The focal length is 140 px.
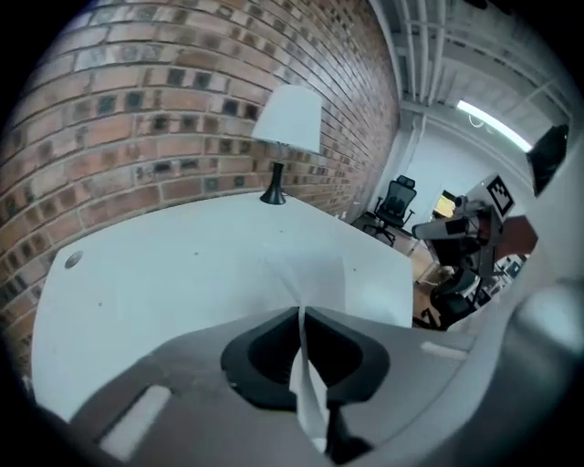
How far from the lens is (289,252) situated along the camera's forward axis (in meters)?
0.28

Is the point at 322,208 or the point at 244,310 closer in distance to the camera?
the point at 244,310

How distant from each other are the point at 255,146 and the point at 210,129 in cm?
17.1

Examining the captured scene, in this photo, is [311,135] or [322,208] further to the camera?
[322,208]

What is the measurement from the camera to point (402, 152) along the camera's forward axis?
7.148ft

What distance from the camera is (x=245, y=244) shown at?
0.26 meters

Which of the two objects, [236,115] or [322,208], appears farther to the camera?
[322,208]

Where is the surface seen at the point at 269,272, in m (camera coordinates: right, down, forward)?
(-0.045, 0.056, 0.221)

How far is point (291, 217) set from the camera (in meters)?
0.41

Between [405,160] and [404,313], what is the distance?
3382mm

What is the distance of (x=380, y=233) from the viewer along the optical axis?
2.28 metres

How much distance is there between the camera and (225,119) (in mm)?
303

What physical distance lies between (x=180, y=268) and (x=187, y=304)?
0.07 meters

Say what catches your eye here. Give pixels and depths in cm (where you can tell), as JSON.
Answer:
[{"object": "tissue", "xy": [319, 285], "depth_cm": 21.8}, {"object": "lamp", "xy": [289, 123], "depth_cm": 29.8}, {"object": "white table", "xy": [165, 275]}, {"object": "brick wall", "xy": [183, 110]}]

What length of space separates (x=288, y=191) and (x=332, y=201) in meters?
0.64

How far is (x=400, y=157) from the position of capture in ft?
7.39

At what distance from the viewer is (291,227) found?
35.8 cm

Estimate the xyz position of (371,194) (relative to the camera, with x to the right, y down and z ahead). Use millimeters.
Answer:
(1601, -933, 2662)
